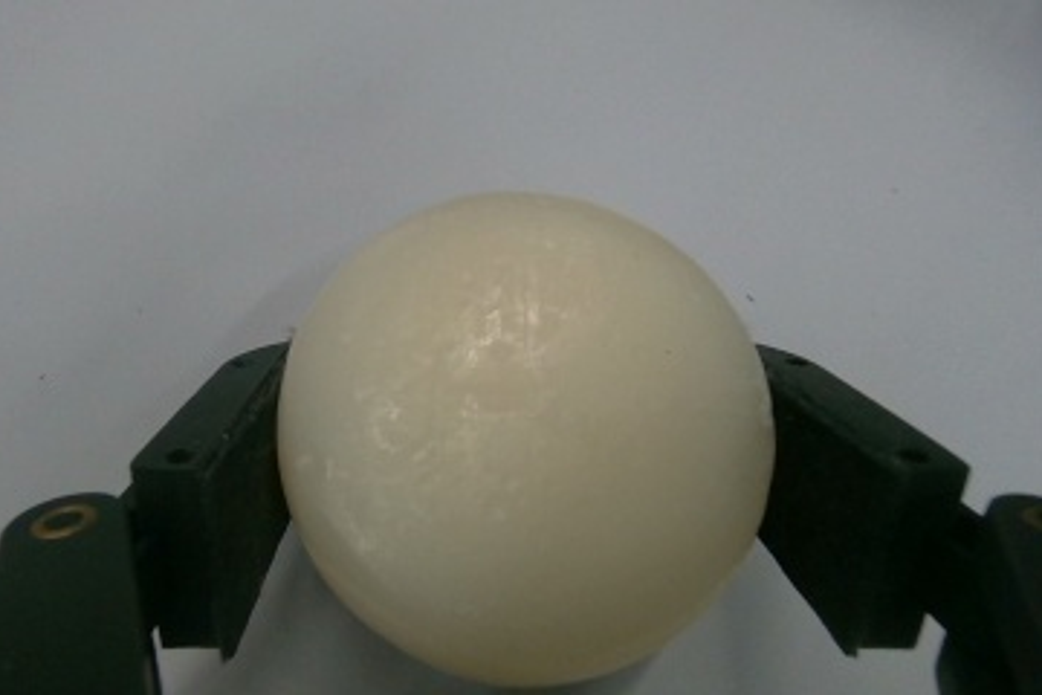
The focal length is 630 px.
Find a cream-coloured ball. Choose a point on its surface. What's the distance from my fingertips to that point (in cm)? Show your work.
Where the fingertips would meet: at (496, 389), depth ≈ 11.4 cm
Cream-coloured ball: at (525, 435), depth ≈ 6.7 cm
Forward = object depth − fingertip depth = 6.7 − 11.4 = -4.7 cm
Right of the fingertips ≈ -0.1 cm
Down from the fingertips ≈ 0.2 cm
Distance = √(forward² + right² + down²) = √((-4.7)² + (-0.1)² + 0.2²) = 4.7 cm
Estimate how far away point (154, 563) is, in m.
0.07
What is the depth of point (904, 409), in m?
0.12
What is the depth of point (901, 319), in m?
0.12
